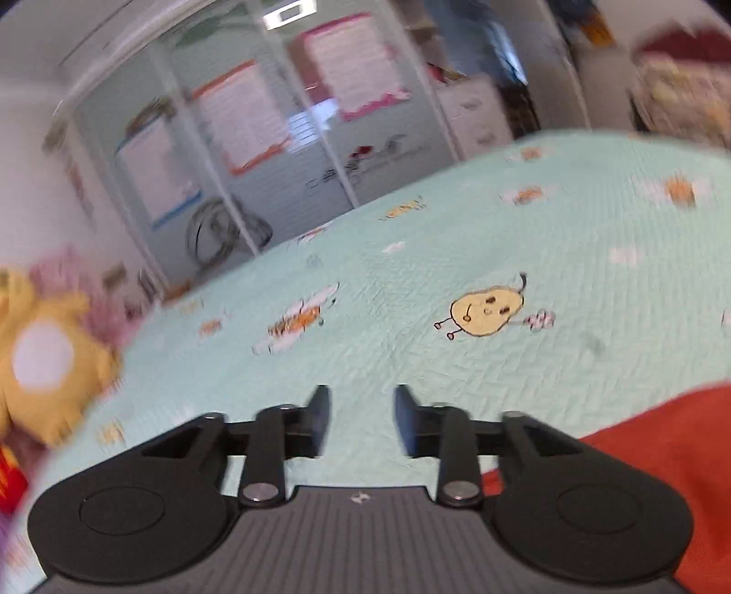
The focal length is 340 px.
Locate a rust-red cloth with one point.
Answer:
[696,453]

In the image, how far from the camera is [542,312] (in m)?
0.329

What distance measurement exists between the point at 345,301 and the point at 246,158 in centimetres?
162.7

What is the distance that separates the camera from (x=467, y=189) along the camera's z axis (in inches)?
30.78

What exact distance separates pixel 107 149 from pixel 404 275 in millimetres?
2232

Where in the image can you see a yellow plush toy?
[46,361]

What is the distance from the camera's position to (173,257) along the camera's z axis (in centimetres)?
196.4

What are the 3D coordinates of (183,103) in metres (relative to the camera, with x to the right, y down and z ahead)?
(-1.051, -1.237, 1.552)

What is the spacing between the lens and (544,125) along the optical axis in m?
2.370

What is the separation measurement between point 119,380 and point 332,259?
28.16 inches

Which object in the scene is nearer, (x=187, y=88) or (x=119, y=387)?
(x=119, y=387)

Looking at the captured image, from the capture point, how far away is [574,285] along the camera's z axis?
1.104 ft

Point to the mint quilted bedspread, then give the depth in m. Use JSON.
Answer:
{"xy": [411, 256], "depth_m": 0.592}

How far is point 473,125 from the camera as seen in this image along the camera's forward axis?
5.766 ft

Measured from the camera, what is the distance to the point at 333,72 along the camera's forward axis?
1.580 meters

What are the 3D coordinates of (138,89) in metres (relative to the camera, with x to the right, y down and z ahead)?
(-1.381, -1.383, 1.442)

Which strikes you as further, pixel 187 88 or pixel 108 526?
pixel 187 88

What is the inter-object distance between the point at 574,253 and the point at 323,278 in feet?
1.559

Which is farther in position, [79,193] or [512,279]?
[79,193]

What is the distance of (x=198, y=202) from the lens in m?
1.842
